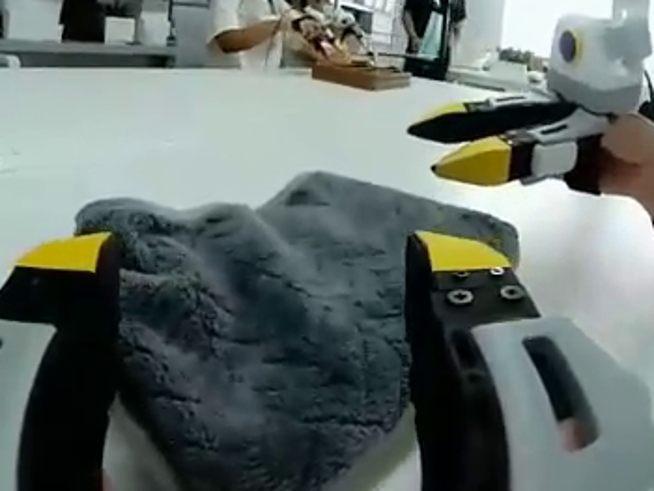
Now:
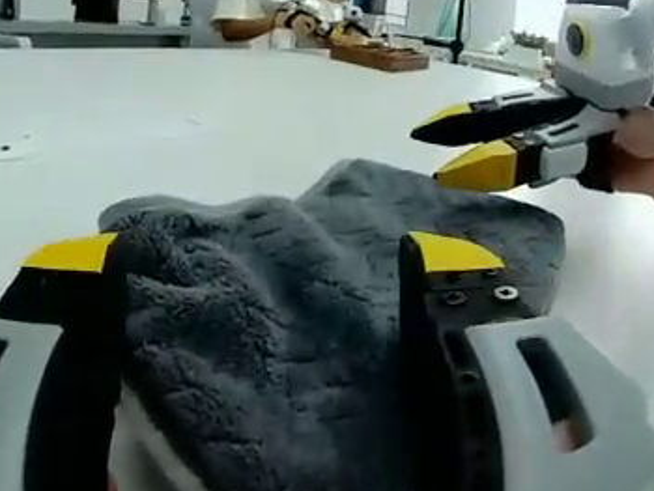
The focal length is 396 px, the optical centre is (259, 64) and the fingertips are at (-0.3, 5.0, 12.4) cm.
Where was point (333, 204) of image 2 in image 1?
[292, 213]
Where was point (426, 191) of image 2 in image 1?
[383, 200]
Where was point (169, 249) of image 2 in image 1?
[134, 243]
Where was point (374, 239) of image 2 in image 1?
[327, 243]
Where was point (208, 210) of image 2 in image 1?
[172, 212]
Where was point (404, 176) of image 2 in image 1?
[362, 187]
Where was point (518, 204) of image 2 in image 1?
[468, 212]
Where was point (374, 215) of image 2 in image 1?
[329, 222]
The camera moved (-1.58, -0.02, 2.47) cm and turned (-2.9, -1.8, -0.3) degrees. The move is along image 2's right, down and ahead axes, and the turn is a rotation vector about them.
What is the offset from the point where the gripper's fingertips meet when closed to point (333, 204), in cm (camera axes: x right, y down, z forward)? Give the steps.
Match in image 1: (292, 213)
Lens distortion: too large to triangulate
Depth by eye: about 23.0 cm
Right of the camera: about 4.6 cm
Down from the camera: about 8.6 cm
Offset = (right, down, depth) - fingertips = (4.6, 8.6, 23.0) - (-0.3, 5.0, 12.4) = (4.9, 3.6, 10.6) cm
Between the fingers? no
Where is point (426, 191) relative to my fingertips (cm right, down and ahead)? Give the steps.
Match in image 1: (383, 200)
Lens distortion: too large to triangulate
Depth by eye: about 23.7 cm
Right of the camera: about 11.1 cm
Down from the camera: about 8.4 cm
Offset = (right, down, depth) - fingertips = (11.1, 8.4, 23.7) - (-0.3, 5.0, 12.4) = (11.4, 3.4, 11.3) cm
Between the fingers? no
